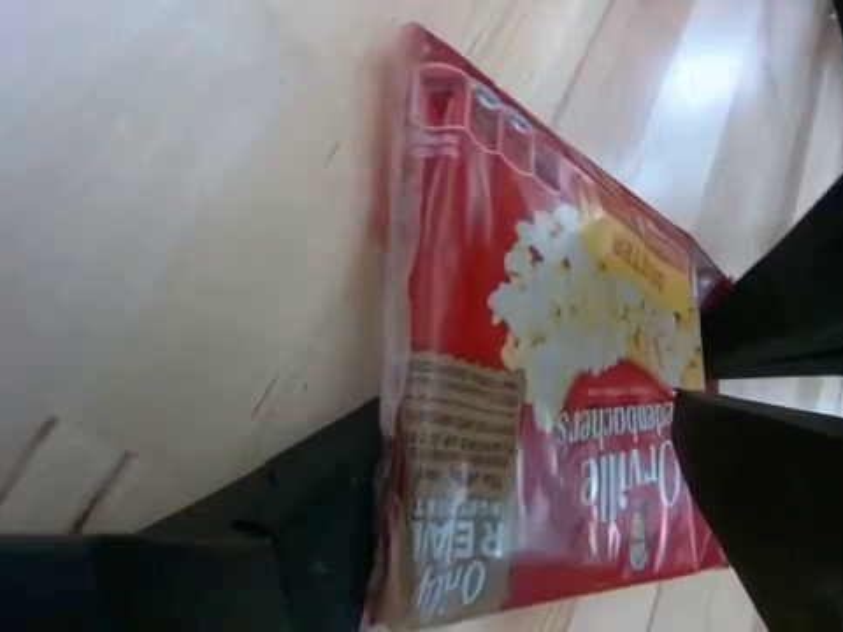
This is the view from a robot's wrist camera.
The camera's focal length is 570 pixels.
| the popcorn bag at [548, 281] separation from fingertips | 29 millimetres |
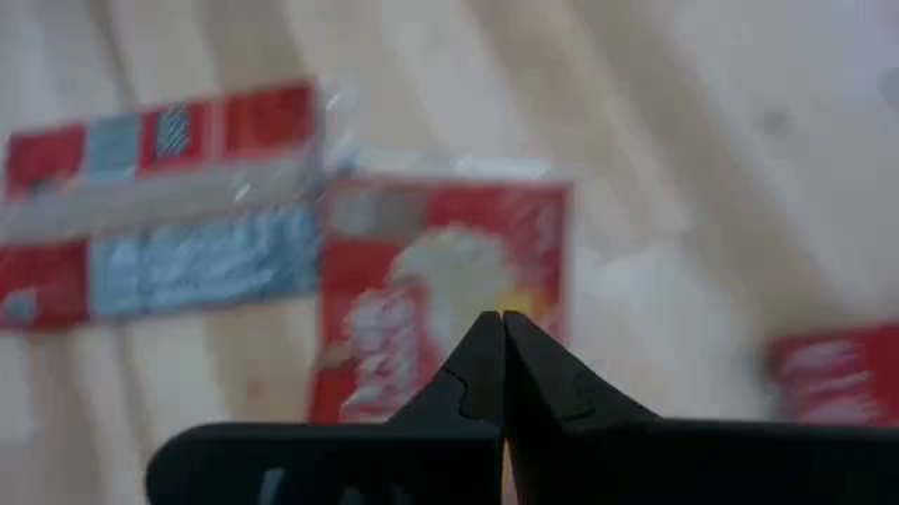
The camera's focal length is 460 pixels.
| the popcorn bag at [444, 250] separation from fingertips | 101 millimetres |
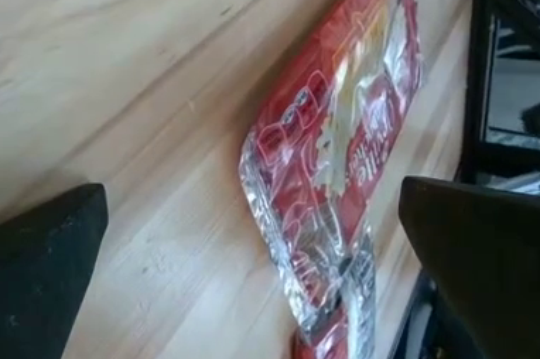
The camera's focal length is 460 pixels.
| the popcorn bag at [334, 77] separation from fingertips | 85 millimetres |
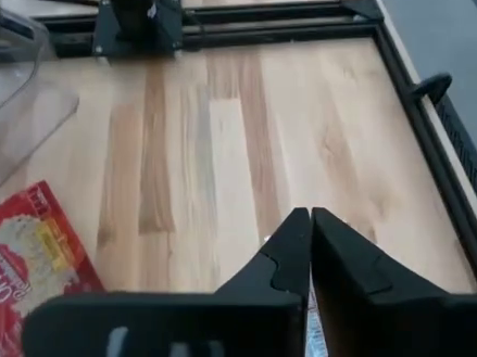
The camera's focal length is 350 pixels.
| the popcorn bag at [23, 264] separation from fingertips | 379 millimetres |
